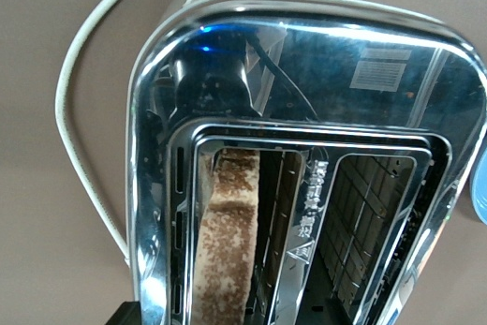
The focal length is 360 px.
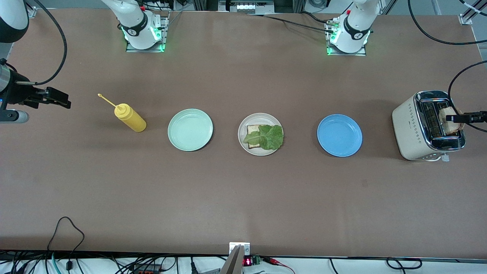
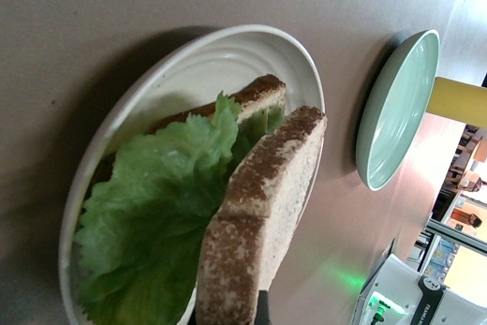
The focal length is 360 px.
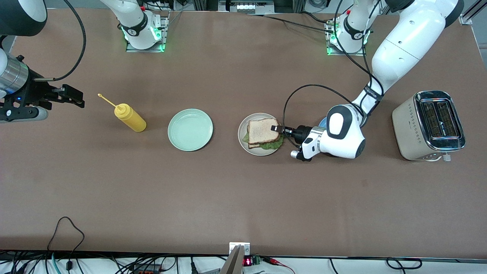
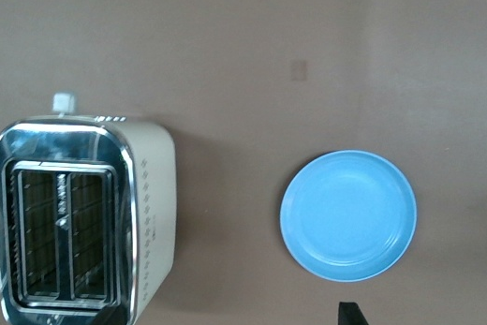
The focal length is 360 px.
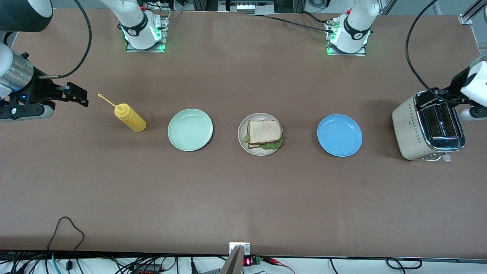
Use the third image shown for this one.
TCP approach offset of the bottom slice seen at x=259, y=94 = 54 mm.
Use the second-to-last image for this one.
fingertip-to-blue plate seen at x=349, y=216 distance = 411 mm.
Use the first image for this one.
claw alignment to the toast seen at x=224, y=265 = 1 mm to the left; 35 mm up.
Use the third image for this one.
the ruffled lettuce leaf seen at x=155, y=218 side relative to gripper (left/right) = Left.
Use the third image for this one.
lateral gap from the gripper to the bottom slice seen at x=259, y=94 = 12 mm to the right.
